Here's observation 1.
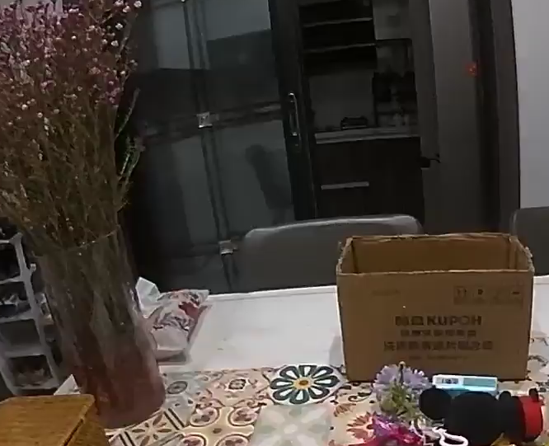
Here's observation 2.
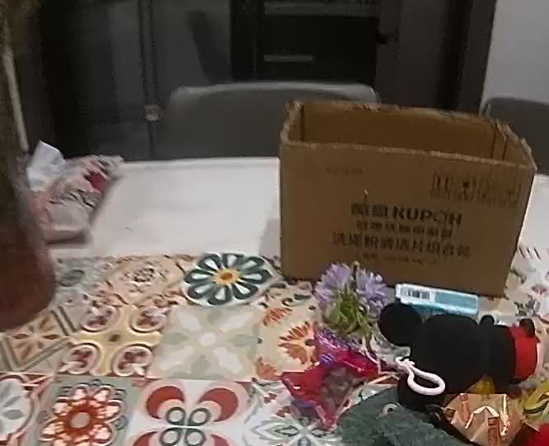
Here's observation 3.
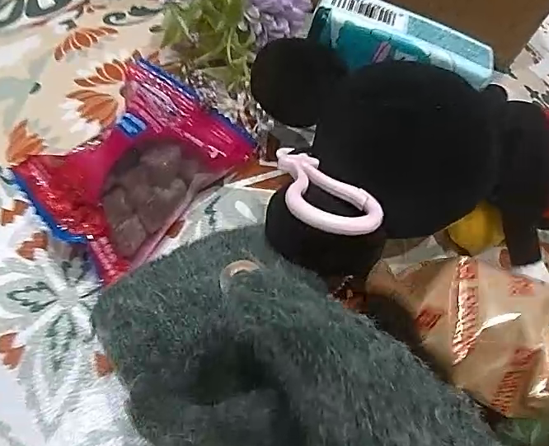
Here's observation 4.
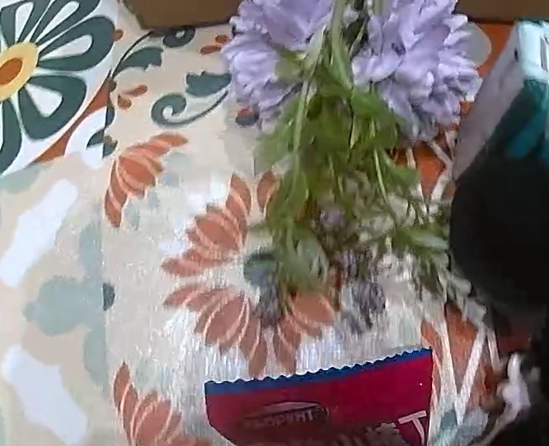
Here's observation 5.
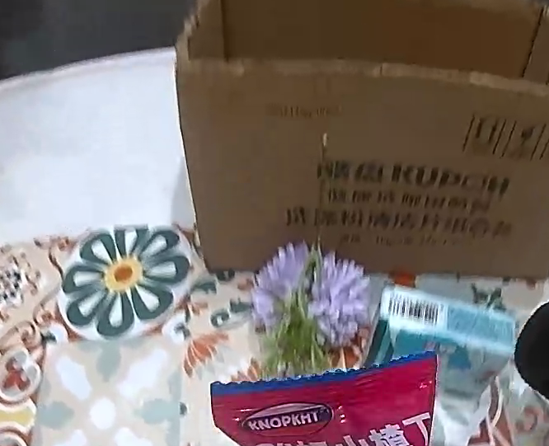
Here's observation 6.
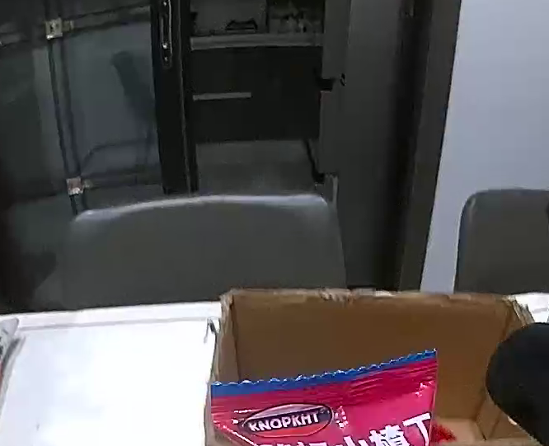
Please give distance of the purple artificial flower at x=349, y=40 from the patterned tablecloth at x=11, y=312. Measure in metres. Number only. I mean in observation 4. 0.121
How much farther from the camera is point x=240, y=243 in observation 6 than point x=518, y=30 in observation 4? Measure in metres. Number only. 0.548
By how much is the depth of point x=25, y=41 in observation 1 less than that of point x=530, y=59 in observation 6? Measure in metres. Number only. 0.761
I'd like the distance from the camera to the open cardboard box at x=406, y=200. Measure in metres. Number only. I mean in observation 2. 0.452
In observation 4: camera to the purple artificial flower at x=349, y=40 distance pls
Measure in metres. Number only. 0.110
